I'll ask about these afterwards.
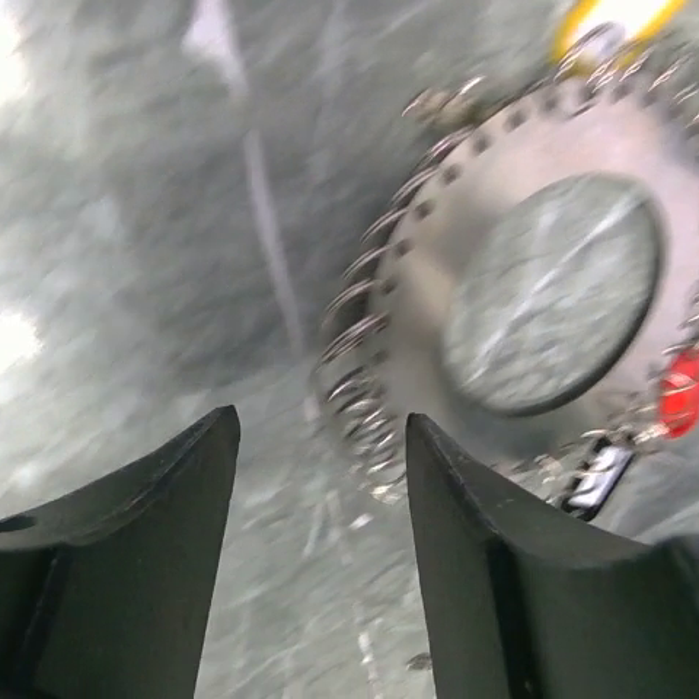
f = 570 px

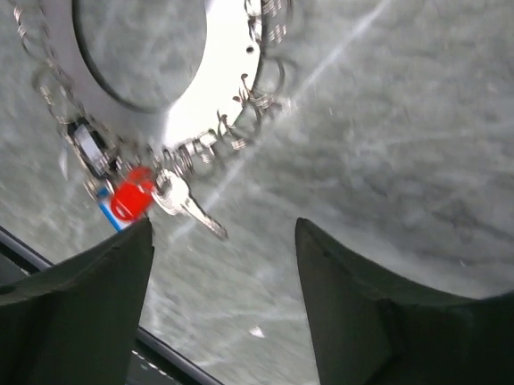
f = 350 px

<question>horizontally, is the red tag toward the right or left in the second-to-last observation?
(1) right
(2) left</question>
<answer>(1)</answer>
